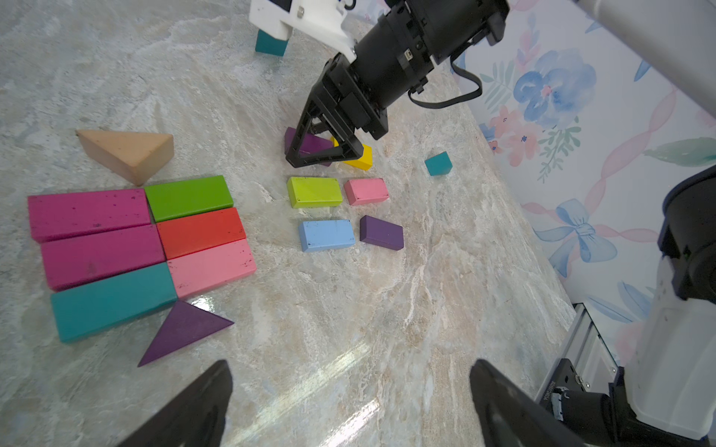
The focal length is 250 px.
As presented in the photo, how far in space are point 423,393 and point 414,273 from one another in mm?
131

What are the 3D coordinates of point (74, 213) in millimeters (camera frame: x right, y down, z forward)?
(-190, -9, 171)

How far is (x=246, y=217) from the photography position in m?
0.247

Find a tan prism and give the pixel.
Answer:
[128, 153]

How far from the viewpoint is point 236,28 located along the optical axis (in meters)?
0.325

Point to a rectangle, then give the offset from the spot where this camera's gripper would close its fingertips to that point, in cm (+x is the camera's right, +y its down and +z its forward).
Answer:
[154,239], offset (-15.0, -4.2, 9.5)

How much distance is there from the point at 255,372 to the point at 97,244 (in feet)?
0.472

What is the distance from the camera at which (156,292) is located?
17.9cm

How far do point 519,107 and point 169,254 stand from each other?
74.1cm

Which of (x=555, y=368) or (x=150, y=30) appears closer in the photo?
(x=150, y=30)

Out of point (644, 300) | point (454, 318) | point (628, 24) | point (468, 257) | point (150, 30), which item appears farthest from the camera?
point (644, 300)

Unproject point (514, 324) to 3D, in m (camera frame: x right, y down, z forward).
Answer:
(0.274, 0.153, 0.421)

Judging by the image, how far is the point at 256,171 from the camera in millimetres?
269

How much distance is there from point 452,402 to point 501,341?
14.6cm

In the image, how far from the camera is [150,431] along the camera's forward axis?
0.062m

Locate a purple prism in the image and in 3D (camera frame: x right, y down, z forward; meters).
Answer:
[182, 332], at (-0.114, 0.066, 0.168)

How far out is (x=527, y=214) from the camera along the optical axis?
0.635 m

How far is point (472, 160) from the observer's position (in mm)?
548

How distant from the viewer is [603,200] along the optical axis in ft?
1.726

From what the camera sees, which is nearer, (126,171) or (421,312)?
(126,171)
